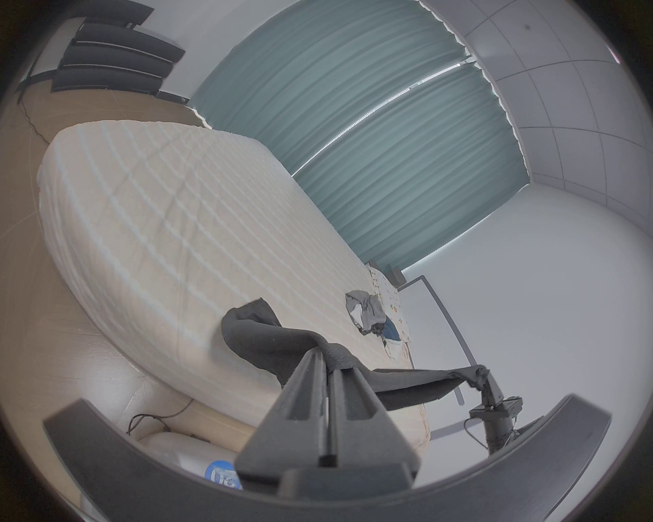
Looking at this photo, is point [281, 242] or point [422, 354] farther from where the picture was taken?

Point [422, 354] is further away.

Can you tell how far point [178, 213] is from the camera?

That's 34.2 cm.

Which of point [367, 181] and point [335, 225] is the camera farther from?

I think point [335, 225].

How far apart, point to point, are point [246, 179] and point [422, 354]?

It's about 161.0 cm.

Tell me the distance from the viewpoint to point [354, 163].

Maybe 159.8 cm.

